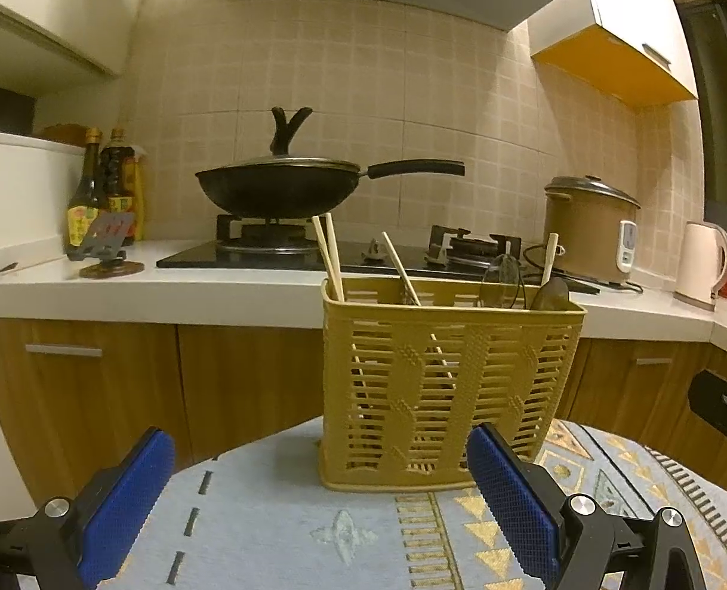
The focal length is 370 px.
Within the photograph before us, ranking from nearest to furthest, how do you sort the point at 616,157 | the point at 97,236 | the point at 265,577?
the point at 265,577
the point at 97,236
the point at 616,157

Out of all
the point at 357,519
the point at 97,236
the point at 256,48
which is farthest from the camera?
the point at 256,48

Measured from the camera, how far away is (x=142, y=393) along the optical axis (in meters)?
0.406

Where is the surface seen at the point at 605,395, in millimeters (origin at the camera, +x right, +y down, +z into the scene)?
(443, 167, 540)

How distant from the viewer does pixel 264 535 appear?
0.195m

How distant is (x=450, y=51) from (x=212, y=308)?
3.348 ft

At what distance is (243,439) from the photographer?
0.447m

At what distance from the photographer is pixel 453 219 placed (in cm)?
102.8

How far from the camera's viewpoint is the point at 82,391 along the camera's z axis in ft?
1.272

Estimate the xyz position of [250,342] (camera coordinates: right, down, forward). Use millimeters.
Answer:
(-132, 55, 414)

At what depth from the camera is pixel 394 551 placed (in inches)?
7.56

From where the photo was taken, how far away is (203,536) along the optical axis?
184 millimetres

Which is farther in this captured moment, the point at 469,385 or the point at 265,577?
the point at 469,385

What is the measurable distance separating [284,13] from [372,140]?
18.81 inches

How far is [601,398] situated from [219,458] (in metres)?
0.618

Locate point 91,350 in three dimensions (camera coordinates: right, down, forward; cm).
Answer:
(-34.7, 6.5, 37.3)

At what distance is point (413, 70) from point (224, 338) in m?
0.920

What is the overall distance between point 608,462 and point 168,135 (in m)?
1.132

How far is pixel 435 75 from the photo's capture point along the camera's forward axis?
0.923 m

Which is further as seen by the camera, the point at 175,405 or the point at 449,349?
the point at 175,405

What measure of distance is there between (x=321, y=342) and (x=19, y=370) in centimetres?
47.2

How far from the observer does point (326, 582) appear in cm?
16.5

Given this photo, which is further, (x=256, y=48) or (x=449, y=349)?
(x=256, y=48)
